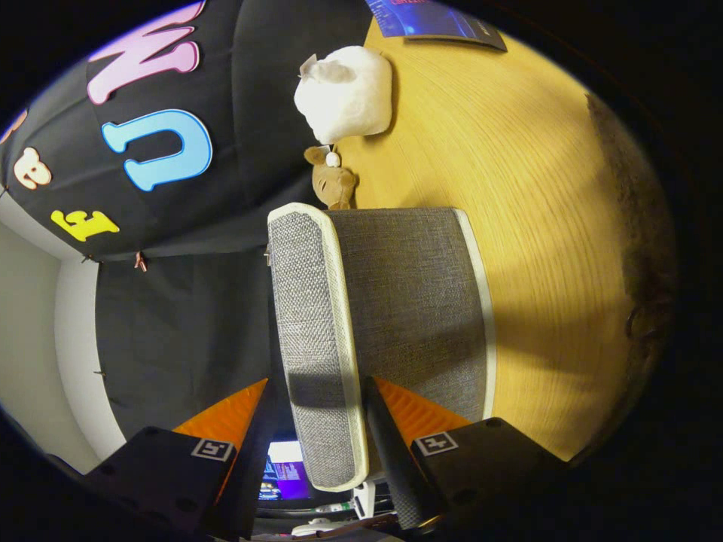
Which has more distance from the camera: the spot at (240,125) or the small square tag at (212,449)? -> the spot at (240,125)
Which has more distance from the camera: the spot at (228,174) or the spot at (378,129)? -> the spot at (228,174)
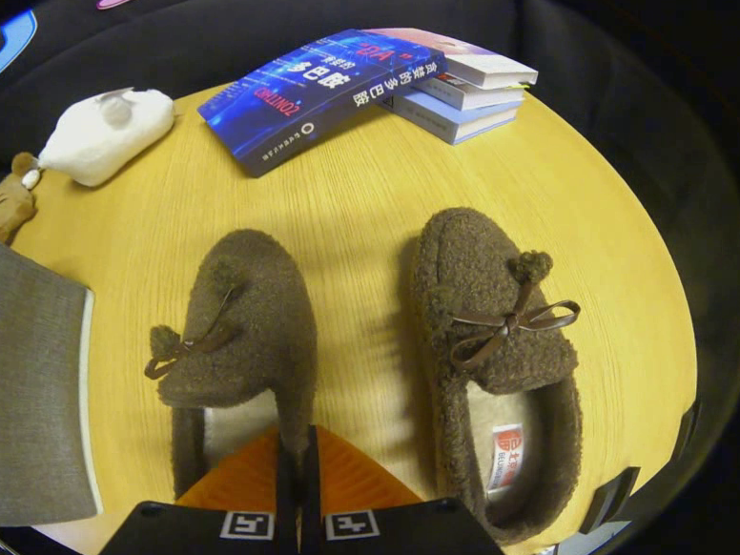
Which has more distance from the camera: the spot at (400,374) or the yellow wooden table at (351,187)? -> the yellow wooden table at (351,187)
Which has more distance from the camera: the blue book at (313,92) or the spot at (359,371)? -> the blue book at (313,92)
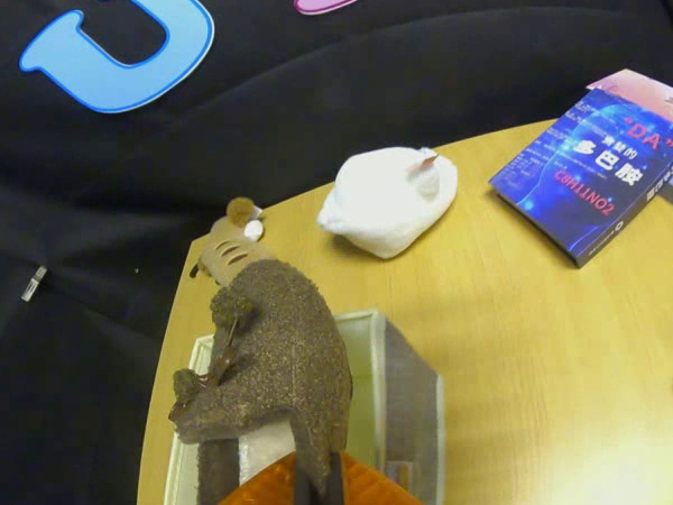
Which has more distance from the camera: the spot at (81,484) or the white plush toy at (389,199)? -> the spot at (81,484)
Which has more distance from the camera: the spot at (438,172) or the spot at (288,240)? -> the spot at (288,240)
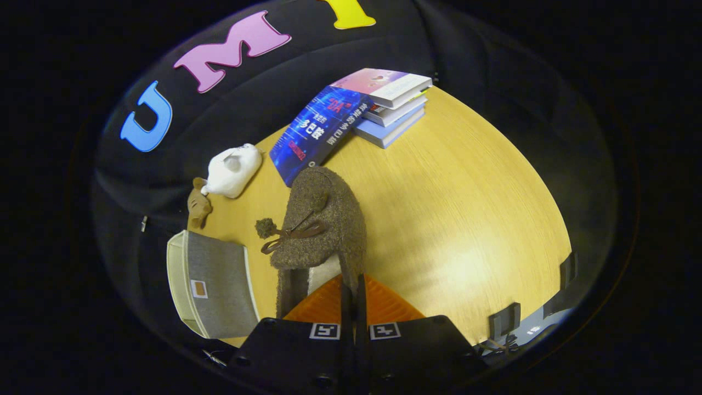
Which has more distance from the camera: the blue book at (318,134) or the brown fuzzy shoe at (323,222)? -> the blue book
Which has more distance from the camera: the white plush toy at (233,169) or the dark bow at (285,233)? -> the white plush toy
